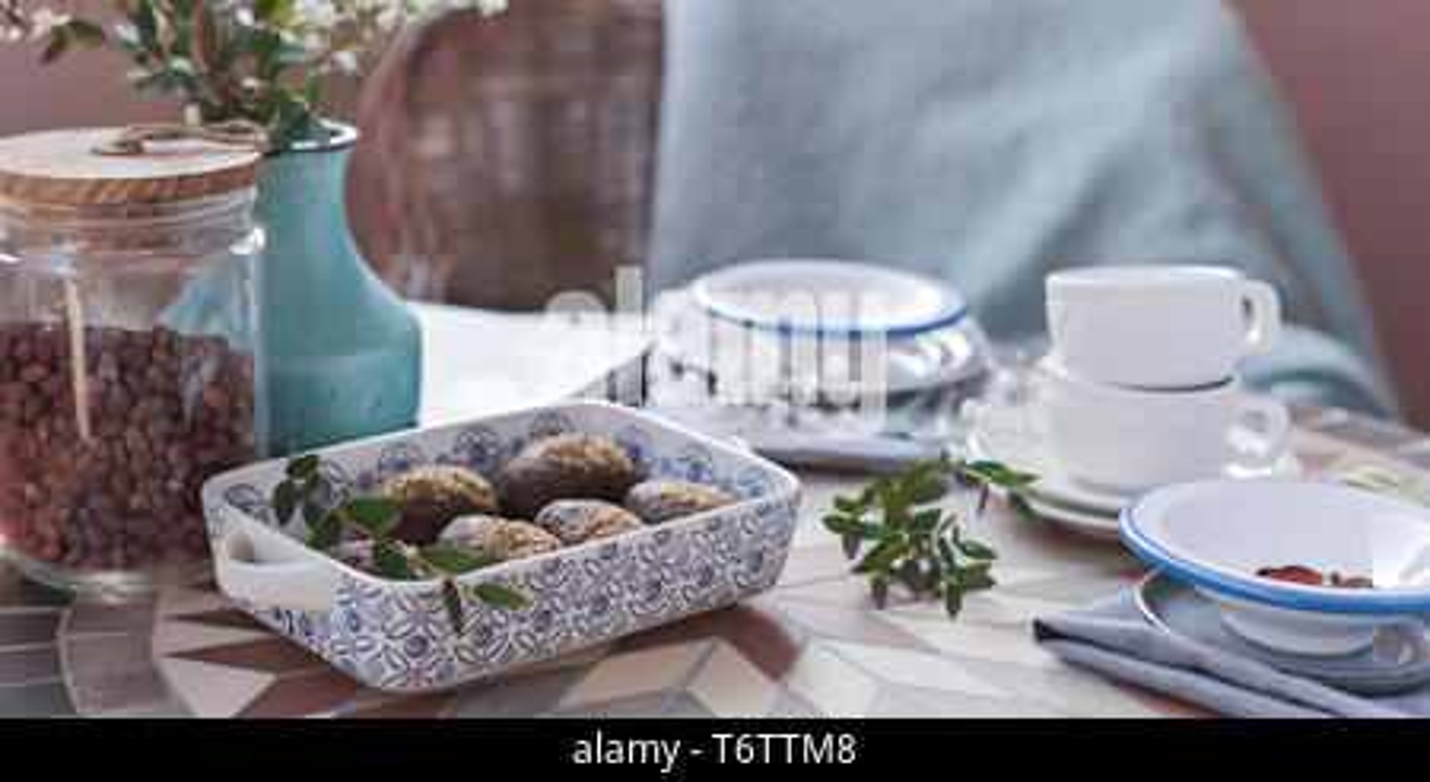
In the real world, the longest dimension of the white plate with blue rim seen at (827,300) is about 16.3 cm.
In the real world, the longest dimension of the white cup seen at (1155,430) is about 11.3 cm.
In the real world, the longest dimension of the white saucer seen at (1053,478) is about 16.6 cm.
